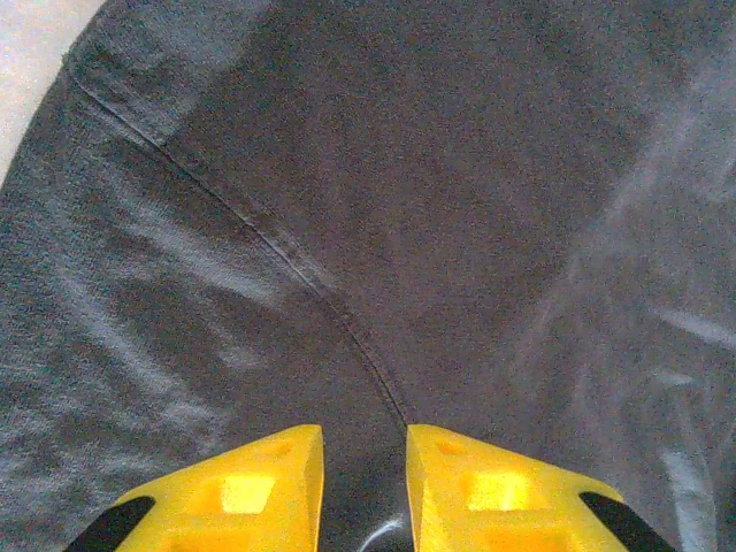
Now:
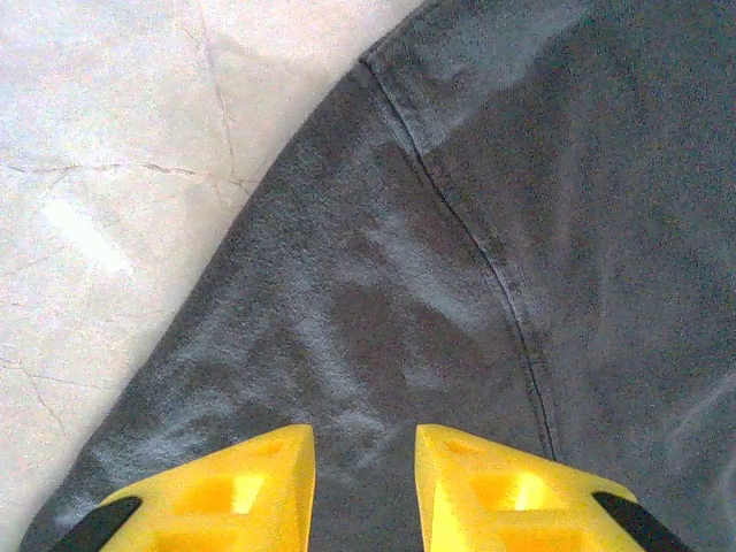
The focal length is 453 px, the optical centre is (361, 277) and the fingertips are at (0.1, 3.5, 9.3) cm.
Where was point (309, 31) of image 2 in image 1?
out of view
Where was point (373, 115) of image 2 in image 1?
[80, 114]
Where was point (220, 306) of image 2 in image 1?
out of view
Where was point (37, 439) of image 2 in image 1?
out of view
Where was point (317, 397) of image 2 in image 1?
[137, 396]
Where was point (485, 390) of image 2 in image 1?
[307, 358]
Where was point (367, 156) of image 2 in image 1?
[94, 155]
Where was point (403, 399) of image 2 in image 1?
[227, 382]
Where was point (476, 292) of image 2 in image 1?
[259, 266]
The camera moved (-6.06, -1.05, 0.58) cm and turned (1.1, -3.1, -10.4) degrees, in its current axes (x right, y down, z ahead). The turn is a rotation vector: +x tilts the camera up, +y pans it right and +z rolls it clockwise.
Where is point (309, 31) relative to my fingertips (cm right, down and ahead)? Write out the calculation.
Same point in image 1: out of view, so can't triangulate
Estimated depth: about 11.3 cm
Right of the camera = (x - centre x) * depth / focal length = (309 - 361) * 11.3 / 453 = -1.3 cm
Down from the camera = (y - centre y) * depth / focal length = (31 - 277) * 11.3 / 453 = -6.1 cm
Offset = (right, down, depth) - fingertips = (-1.3, -6.1, 11.3) - (0.1, 3.5, 9.3) = (-1.4, -9.6, 2.0) cm
Is that point where the fingertips would close? no
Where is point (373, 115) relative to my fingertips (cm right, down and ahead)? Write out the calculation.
Same point in image 1: (80, 114)
Lens distortion: small
Without the rotation = (80, 114) rotated by (-1.1, 3.1, 10.4) degrees = (146, 84)
Disparity in x = 146 - 373 = -227 px
Pixels from centre = 146 - 361 = -215 px
Depth = (focal length * move right - pixels from centre * move ahead) / disparity = (453 * (-6.06) - (-215) * 0.58) / (-227) = (-2745.18 - (-124.7)) / (-227) = -2620.48 / (-227) = 11.5 cm
Right of the camera = (x - centre x) * depth / focal length = (373 - 361) * 11.5 / 453 = 0.3 cm
Down from the camera = (y - centre y) * depth / focal length = (115 - 277) * 11.5 / 453 = -4.1 cm
Offset = (right, down, depth) - fingertips = (0.3, -4.1, 11.5) - (0.1, 3.5, 9.3) = (0.2, -7.6, 2.2) cm
Is that point where the fingertips would close? no
